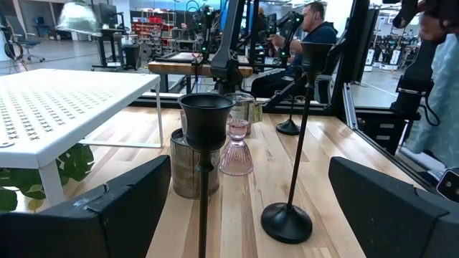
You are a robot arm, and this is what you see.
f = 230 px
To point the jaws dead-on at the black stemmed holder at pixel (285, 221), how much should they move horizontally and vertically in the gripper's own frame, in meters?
right: 0.06 meters / down: 0.16 meters
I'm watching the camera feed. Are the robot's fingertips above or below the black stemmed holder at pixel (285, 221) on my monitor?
above
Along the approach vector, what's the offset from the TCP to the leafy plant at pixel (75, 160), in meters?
about 0.19 meters
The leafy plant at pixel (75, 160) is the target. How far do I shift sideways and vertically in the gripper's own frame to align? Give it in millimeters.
left: 226 millimeters / down: 92 millimeters
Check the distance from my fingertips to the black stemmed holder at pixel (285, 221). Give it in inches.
about 9 inches
